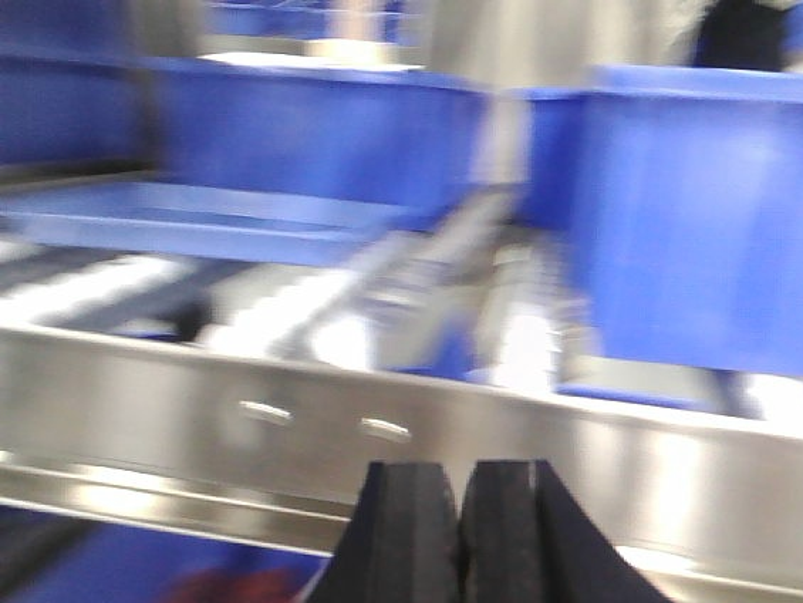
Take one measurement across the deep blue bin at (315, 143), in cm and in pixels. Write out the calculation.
True size ≈ 13.5 cm
Edge pixels: (313, 193), (320, 70)
Size in the image = √((320 - 313)² + (193 - 70)²) = 123 px
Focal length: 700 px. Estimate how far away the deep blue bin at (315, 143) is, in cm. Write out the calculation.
Depth = focal length × true size / size in the image = 700 × 13.5 / 123 = 76.8 cm
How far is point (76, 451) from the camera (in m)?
0.358
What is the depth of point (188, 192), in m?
0.823
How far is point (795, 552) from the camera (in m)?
0.311
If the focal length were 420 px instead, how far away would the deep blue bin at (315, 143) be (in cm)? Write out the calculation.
Depth = focal length × true size / size in the image = 420 × 13.5 / 123 = 46.1 cm
